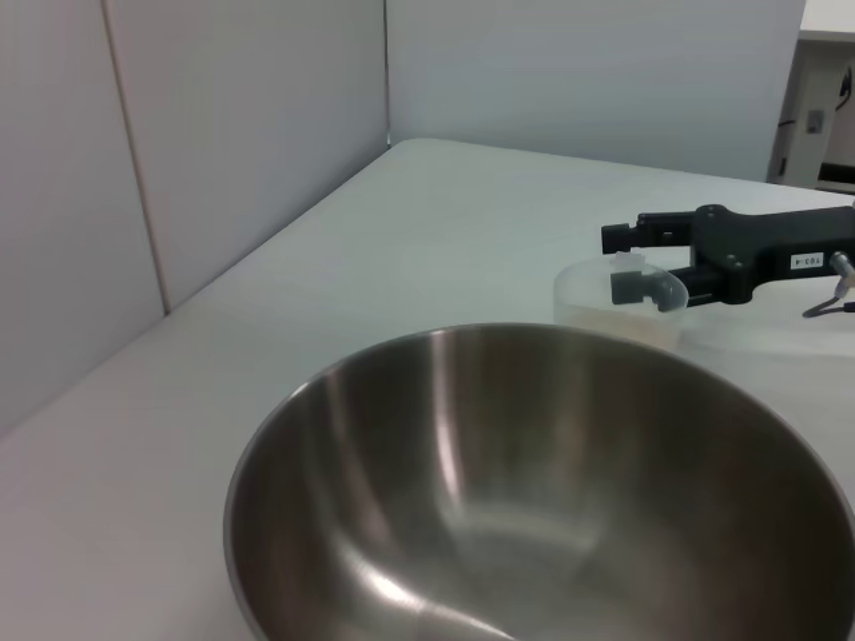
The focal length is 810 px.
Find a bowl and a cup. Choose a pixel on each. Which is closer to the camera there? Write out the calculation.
Bowl: at (535, 494), depth ≈ 40.3 cm
Cup: at (617, 293), depth ≈ 48.0 cm
Depths: 40.3 < 48.0
Closer: bowl
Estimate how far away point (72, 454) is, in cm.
44.8
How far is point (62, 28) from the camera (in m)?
0.432
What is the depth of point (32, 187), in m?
0.441
